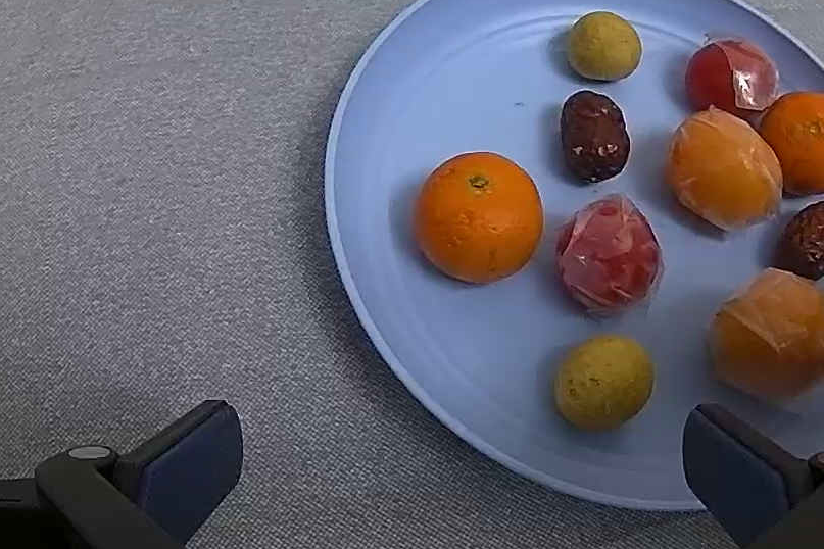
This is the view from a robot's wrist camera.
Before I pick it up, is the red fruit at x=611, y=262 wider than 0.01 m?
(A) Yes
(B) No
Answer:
A
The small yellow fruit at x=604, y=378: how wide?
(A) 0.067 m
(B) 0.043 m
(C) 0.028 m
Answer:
C
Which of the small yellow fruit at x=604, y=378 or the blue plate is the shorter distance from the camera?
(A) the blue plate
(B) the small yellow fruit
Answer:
B
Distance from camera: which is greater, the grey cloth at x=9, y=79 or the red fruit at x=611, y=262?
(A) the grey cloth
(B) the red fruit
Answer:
A
